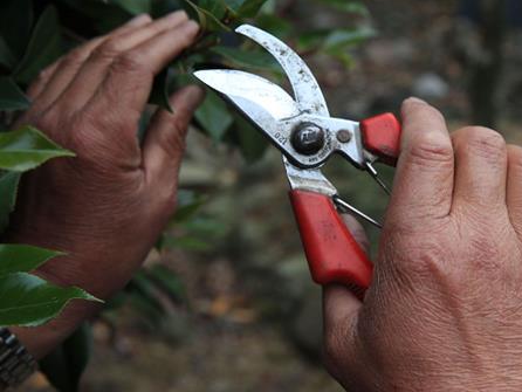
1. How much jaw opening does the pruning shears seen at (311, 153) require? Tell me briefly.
Looks like 0.059 meters.
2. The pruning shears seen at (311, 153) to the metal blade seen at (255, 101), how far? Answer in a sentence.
That's roughly 0.039 meters.
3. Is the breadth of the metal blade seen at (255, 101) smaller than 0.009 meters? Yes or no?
no
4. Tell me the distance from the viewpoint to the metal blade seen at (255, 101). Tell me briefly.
About 0.646 meters.
